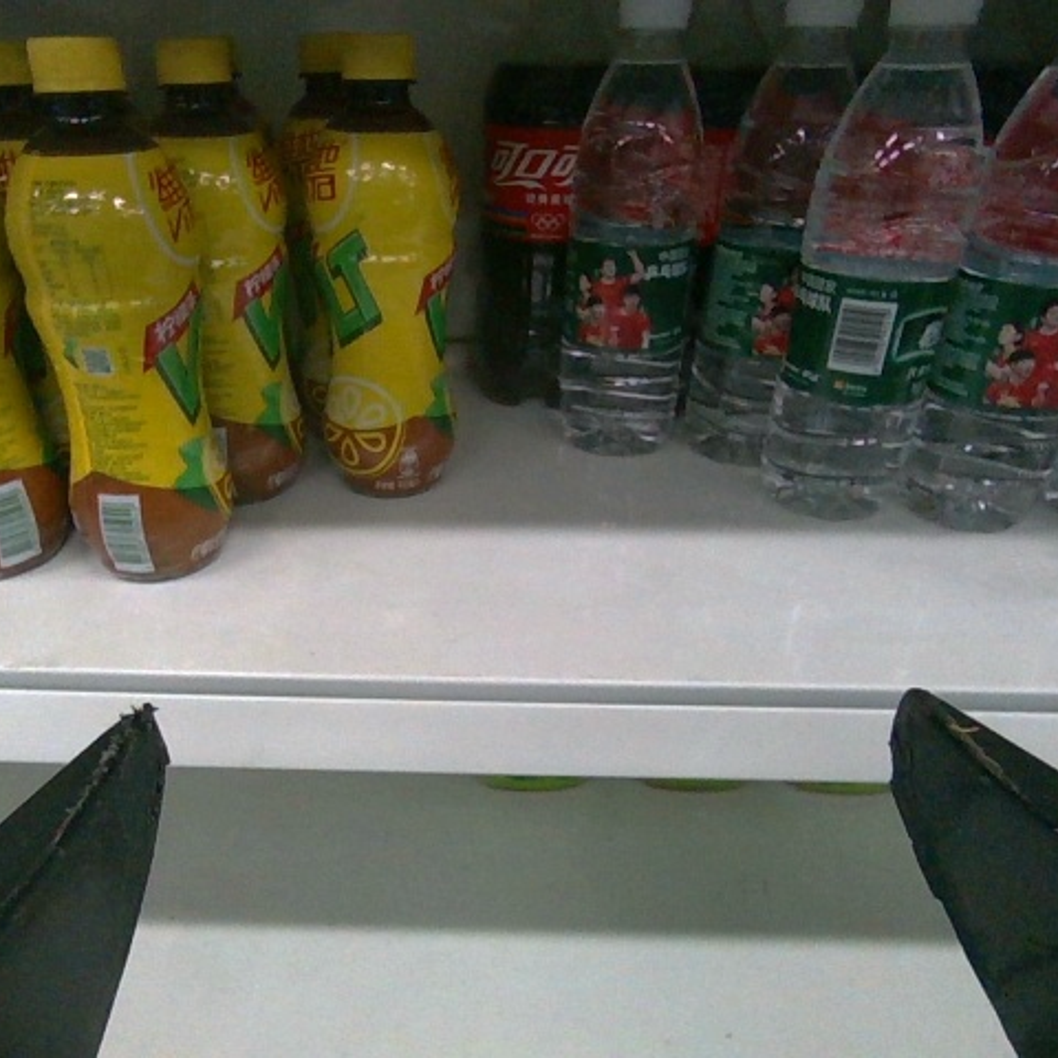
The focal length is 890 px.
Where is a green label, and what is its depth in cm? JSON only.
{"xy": [867, 336], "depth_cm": 37.6}
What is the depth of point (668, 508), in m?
0.44
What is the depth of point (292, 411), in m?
0.43
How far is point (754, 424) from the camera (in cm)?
46.2
